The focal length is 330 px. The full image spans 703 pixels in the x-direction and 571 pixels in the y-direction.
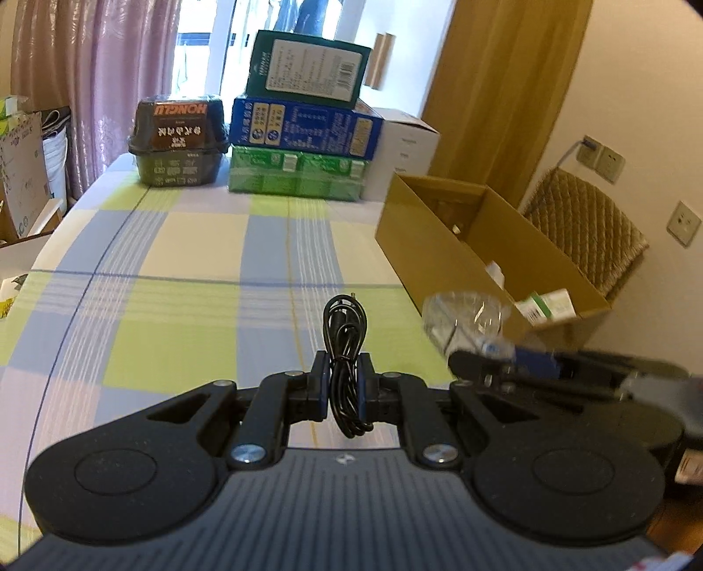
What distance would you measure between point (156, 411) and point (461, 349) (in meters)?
0.173

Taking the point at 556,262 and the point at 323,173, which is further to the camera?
the point at 323,173

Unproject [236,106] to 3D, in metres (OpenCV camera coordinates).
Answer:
(-0.188, -0.300, 0.489)

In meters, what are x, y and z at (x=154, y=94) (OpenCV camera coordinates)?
(-0.887, -0.867, 1.156)

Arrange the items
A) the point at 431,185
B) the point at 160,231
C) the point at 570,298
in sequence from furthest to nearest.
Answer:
the point at 431,185
the point at 160,231
the point at 570,298

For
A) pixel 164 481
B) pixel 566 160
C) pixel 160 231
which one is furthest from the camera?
pixel 566 160

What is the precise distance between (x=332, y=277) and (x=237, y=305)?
0.481 ft

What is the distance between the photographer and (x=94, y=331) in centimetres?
29.5

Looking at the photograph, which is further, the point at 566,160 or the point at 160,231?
the point at 566,160

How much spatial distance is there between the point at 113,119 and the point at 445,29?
1.470 metres

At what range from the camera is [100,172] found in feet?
4.129

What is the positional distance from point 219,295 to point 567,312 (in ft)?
1.566

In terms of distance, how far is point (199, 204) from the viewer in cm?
53.9

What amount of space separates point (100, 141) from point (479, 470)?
1.803m

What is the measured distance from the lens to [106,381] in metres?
0.259

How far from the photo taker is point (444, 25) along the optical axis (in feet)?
1.980

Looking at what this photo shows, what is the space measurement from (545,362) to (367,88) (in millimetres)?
1145

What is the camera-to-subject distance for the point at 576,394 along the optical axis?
0.367 feet

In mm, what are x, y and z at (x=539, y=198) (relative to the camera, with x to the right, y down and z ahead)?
(611, -258, 880)

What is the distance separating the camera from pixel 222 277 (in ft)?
1.369

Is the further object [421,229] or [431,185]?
[431,185]

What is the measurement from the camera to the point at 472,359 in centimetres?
17.8

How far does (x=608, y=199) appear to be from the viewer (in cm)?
65.6
